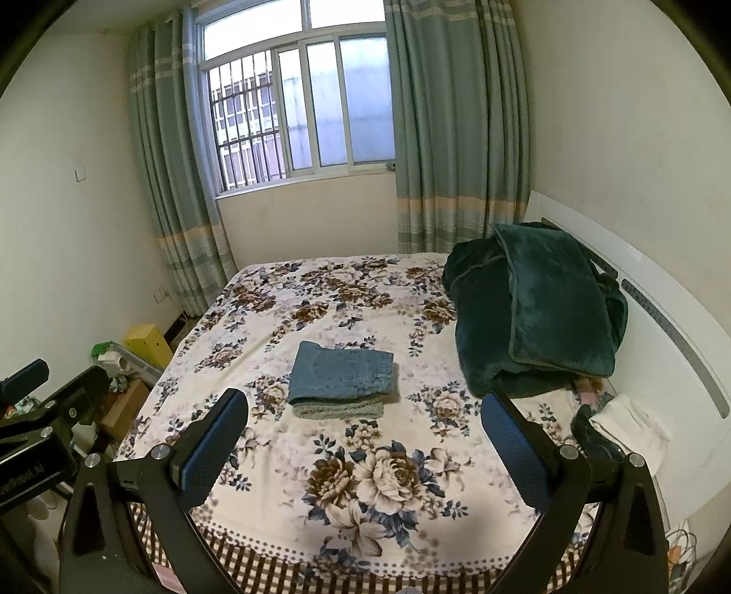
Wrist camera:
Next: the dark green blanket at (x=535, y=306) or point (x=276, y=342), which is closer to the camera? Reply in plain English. The dark green blanket at (x=535, y=306) and point (x=276, y=342) differ in depth, and the closer of them is the dark green blanket at (x=535, y=306).
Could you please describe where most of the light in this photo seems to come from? Most of the light appears to be daylight coming through the window at the back of the room.
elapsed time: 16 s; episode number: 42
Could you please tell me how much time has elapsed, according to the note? 16 seconds
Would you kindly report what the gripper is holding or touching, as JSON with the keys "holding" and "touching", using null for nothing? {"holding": null, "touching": null}
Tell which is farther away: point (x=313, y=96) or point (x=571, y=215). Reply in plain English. Measured from the camera, the farther of point (x=313, y=96) and point (x=571, y=215) is point (x=313, y=96).
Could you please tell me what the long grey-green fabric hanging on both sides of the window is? It is a pair of curtains.
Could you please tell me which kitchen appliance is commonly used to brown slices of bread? A toaster
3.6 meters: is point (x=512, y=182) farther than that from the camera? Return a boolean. False
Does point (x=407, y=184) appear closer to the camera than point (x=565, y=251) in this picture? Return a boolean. False
